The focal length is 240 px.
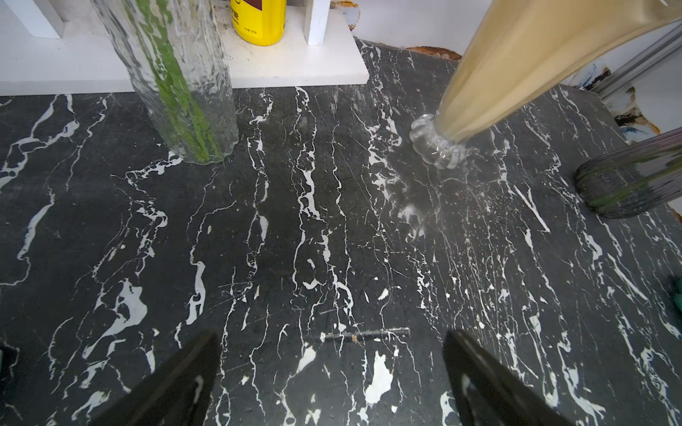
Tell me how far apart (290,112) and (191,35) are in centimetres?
17.2

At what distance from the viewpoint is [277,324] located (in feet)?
0.75

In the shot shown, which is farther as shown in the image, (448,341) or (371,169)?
(371,169)

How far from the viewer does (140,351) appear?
197 millimetres

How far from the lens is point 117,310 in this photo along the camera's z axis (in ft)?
0.67

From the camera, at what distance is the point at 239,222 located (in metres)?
0.26

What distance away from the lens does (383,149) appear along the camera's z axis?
0.34 metres

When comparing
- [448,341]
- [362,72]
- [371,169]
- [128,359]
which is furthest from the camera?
[362,72]

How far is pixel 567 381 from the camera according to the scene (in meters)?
0.27

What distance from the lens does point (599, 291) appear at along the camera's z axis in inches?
13.15

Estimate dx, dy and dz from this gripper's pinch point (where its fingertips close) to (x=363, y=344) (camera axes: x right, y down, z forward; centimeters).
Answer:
(2.9, 7.7, 14.3)

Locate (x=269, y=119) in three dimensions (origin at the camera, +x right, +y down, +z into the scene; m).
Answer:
(-0.085, -0.110, 0.317)

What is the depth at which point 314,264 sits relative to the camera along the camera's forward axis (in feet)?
0.84

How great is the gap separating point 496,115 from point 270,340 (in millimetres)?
327

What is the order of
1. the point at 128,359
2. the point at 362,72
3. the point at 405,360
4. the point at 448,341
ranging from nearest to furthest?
the point at 448,341 → the point at 128,359 → the point at 405,360 → the point at 362,72

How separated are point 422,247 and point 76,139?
0.40 metres

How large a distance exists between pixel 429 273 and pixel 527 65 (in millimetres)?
214

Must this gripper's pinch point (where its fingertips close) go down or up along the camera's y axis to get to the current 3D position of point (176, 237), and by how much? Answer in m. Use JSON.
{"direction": "up", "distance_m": 0.023}

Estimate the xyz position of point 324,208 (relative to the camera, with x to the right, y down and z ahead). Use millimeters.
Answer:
(-11, 0, 285)

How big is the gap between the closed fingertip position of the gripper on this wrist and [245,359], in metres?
0.16

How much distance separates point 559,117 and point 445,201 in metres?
0.37

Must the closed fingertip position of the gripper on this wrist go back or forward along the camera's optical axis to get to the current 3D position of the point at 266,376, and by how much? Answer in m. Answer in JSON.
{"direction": "forward", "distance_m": 0.115}

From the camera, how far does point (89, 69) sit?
0.27m

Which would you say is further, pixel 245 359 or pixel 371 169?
pixel 371 169

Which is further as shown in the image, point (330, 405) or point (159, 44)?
point (330, 405)

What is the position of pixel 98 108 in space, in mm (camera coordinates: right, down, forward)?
(-264, -105, 268)

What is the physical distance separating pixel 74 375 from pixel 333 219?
0.25m
